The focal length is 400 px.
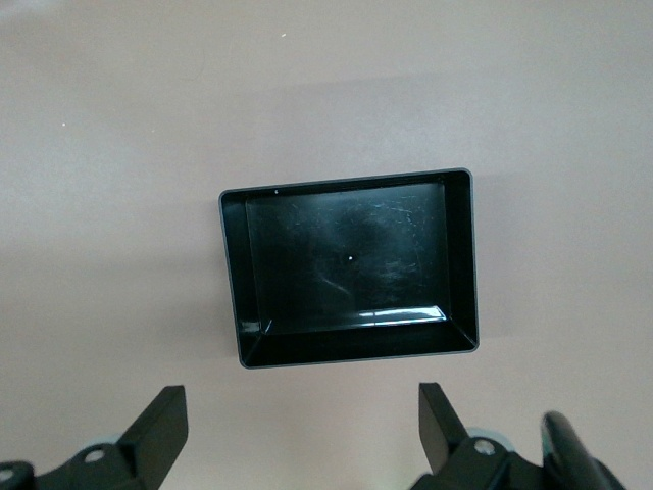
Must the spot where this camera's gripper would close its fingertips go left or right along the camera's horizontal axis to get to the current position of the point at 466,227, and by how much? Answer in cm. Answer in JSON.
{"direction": "right", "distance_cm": 19.5}

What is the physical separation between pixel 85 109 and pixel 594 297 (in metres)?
0.838

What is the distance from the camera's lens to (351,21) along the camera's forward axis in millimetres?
566

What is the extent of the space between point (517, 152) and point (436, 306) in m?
0.262

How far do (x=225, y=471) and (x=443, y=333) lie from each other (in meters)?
0.446

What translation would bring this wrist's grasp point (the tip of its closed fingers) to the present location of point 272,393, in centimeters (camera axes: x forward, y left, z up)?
(49.2, 8.3, -18.5)

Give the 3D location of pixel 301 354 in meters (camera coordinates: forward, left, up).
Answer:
(0.558, 0.039, -0.153)

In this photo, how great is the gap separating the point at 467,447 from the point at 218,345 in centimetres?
59.5

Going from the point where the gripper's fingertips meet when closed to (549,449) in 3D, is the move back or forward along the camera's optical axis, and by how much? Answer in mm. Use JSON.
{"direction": "back", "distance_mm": 26}

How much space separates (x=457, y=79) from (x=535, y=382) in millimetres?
488

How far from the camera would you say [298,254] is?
2.024 ft

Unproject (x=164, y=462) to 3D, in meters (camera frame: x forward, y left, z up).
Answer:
(0.130, 0.054, -0.072)

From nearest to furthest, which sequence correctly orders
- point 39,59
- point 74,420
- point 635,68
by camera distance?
point 635,68
point 39,59
point 74,420

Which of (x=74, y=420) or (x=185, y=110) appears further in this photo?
(x=74, y=420)

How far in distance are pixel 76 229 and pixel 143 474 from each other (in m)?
0.629

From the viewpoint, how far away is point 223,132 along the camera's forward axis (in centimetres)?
59.7

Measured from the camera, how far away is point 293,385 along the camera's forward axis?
2.141ft

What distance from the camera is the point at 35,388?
26.43 inches

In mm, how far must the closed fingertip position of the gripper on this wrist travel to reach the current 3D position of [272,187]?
415

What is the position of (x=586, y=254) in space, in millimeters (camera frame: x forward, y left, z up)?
(598, -393, -12)

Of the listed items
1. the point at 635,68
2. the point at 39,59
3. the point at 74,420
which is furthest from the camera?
the point at 74,420

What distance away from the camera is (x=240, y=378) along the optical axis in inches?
25.76

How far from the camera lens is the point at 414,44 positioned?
1.859 feet

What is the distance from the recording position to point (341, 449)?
2.179 feet

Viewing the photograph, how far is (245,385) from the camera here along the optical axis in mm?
656

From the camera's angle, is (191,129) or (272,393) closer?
(191,129)
